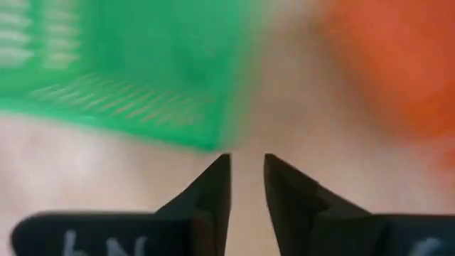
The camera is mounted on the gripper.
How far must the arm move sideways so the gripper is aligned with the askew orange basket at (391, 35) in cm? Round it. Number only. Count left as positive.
-7
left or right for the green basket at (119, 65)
left
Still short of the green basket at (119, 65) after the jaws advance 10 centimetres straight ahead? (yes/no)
no
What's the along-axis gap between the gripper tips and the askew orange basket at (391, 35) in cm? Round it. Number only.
3
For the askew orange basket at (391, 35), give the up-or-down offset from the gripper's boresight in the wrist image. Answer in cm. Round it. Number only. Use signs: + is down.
-6
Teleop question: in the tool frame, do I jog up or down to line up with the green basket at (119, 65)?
up
